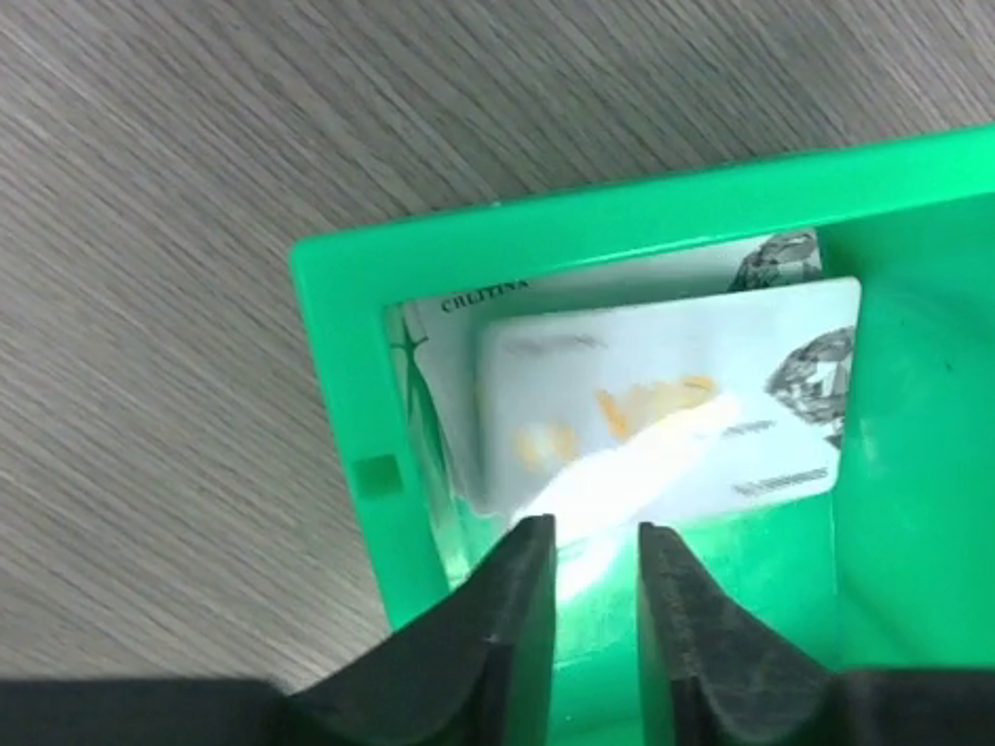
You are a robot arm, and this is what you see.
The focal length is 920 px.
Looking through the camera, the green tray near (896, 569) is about 21.4 cm away.
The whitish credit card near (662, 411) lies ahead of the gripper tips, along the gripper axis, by 4.1 cm.
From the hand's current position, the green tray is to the right.
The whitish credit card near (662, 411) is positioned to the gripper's right.
